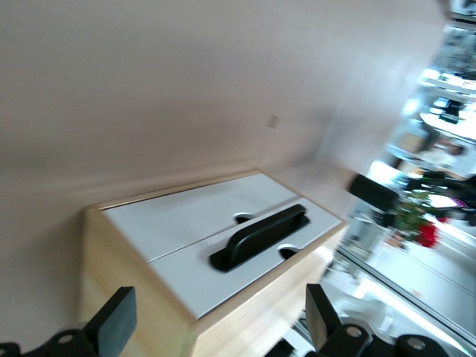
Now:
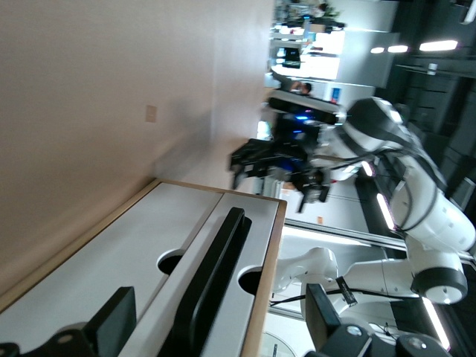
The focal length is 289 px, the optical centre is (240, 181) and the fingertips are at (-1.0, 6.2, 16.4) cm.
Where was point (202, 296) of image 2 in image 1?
[249, 235]
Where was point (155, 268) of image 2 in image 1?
[231, 218]
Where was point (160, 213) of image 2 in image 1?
[250, 190]
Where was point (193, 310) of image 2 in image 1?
[240, 240]
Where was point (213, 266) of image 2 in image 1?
[264, 226]
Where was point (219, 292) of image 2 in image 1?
[262, 246]
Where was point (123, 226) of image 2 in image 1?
[223, 187]
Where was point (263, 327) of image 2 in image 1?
[279, 277]
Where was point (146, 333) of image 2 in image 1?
[211, 243]
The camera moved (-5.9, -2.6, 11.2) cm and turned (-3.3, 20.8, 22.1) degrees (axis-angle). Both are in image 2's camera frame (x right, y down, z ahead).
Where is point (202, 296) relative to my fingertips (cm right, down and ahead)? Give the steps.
Match in image 1: (249, 235)
Lens distortion: small
Without the rotation = (249, 235) rotated by (3.3, -20.8, -22.1) degrees = (161, 233)
Shift in y = 233 - 296 = -63 px
Pixels from centre = 233 - 181 = 52 px
Depth = (focal length * move down - pixels from centre * move ahead) / shift = (289 * (-2.6) - 52 * 11.2) / (-63) = (-751.4 - 582.4) / (-63) = -1333.8 / (-63) = 21.2 cm
Right of the camera = (x - centre x) * depth / focal length = (202 - 240) * 21.2 / 289 = -2.8 cm
Down from the camera = (y - centre y) * depth / focal length = (296 - 181) * 21.2 / 289 = 8.4 cm
Offset = (right, down, depth) - fingertips = (-2.8, 8.4, 21.2) - (-1.0, 6.2, 16.4) = (-1.8, 2.2, 4.8) cm
Is that point where the fingertips would close? no
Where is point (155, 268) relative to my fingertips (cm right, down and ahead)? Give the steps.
Match in image 1: (231, 218)
Lens distortion: small
Without the rotation = (231, 218) rotated by (3.3, -20.8, -22.1) degrees = (136, 225)
Shift in y = 225 - 268 = -43 px
Pixels from centre = 225 - 181 = 44 px
Depth = (focal length * move down - pixels from centre * move ahead) / shift = (289 * (-2.6) - 44 * 11.2) / (-43) = (-751.4 - 492.8) / (-43) = -1244.2 / (-43) = 28.9 cm
Right of the camera = (x - centre x) * depth / focal length = (155 - 240) * 28.9 / 289 = -8.5 cm
Down from the camera = (y - centre y) * depth / focal length = (268 - 181) * 28.9 / 289 = 8.7 cm
Offset = (right, down, depth) - fingertips = (-8.5, 8.7, 28.9) - (-1.0, 6.2, 16.4) = (-7.5, 2.5, 12.5) cm
Is that point where the fingertips would close? no
